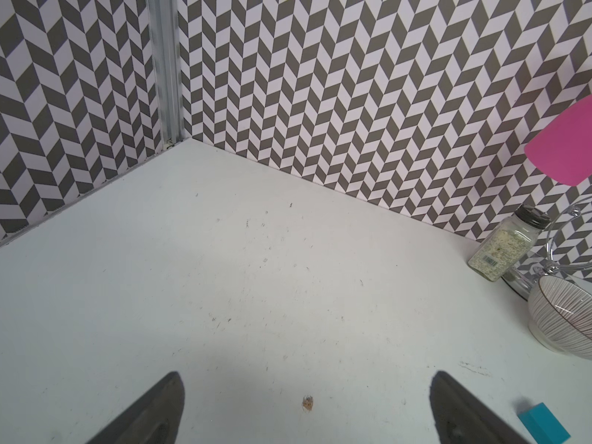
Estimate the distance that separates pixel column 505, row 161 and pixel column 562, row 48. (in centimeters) 15.4 cm
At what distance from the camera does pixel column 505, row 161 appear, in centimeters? 44.3 cm
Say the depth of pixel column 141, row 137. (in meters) 0.489 m
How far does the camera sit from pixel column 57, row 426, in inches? 6.3 in
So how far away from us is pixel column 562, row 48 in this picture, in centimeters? 36.1 cm
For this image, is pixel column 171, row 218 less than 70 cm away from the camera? Yes
